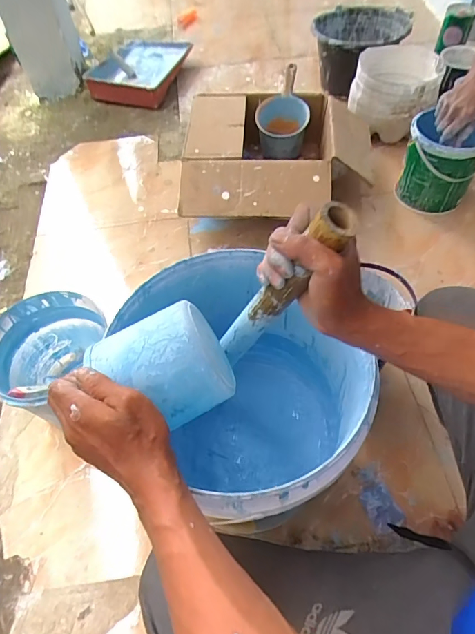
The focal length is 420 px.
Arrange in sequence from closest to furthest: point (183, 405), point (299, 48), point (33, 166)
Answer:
point (183, 405), point (33, 166), point (299, 48)

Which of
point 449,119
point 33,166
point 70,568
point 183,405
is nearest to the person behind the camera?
point 183,405

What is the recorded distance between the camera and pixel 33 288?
1.001 m

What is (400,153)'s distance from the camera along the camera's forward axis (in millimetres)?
1216

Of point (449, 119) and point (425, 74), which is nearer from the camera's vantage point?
point (449, 119)

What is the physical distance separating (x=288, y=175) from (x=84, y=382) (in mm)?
745

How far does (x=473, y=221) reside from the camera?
1.092m

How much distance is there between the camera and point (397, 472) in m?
0.737

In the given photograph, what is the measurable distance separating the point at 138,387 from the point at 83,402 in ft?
0.166

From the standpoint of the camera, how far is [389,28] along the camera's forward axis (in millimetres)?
1446

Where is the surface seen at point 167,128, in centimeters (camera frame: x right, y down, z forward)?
(-23.4, -63.0, 139.8)

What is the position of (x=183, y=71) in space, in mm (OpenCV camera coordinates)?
(-206, -931, 1589)

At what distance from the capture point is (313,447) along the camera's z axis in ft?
2.165

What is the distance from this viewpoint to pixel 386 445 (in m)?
0.762

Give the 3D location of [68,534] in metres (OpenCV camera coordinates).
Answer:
(-0.282, 0.362, 0.698)

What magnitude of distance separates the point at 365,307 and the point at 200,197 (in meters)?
0.696

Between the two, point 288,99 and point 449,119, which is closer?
point 449,119

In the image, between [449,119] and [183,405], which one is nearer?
[183,405]

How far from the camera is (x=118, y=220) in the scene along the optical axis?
112.2 centimetres

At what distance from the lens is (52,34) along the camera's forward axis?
1354 mm

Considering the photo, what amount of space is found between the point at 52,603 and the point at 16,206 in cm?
99.8

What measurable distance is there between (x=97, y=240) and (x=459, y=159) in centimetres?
89.1

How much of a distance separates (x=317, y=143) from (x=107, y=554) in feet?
3.659
